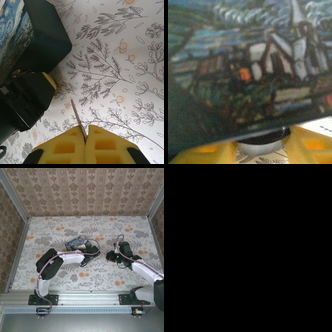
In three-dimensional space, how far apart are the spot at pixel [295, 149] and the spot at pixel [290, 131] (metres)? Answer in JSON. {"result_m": 0.016}
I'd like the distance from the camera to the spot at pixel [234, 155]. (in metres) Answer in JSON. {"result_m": 0.083}
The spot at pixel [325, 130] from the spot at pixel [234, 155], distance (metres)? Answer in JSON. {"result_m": 0.073}
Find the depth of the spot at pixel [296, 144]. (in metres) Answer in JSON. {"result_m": 0.065}
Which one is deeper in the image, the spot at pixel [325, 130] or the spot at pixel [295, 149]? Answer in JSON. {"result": "spot at pixel [325, 130]"}
